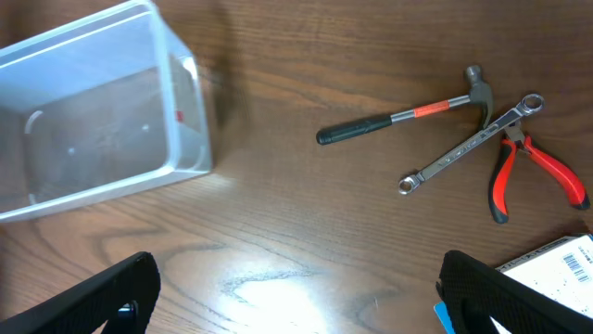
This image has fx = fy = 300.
Operator: Seen from the camera, does reaching the pliers at (515, 140) from its right put the hand between the hammer at (334, 134) and the pliers at (515, 140)?
Robot: no
Operator: Suppose the pliers at (515, 140) and a cup placed at the exact middle of the image trade positions. Which way does the pliers at (515, 140) travel, right or left?
Robot: left
Operator: Which gripper side, left or right, should face away from the hammer at (334, 134) for a sideways push, as the camera sees it?
Robot: left
